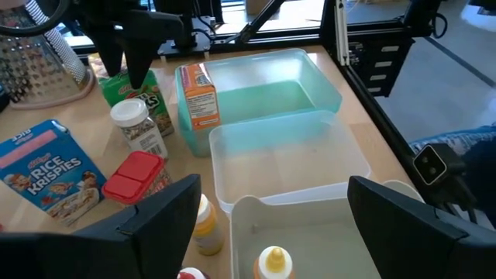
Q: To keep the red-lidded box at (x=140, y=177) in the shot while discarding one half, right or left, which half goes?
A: right
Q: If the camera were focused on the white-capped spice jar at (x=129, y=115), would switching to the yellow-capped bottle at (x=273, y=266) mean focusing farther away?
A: no
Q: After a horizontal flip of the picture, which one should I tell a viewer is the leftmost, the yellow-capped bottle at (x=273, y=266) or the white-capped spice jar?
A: the yellow-capped bottle
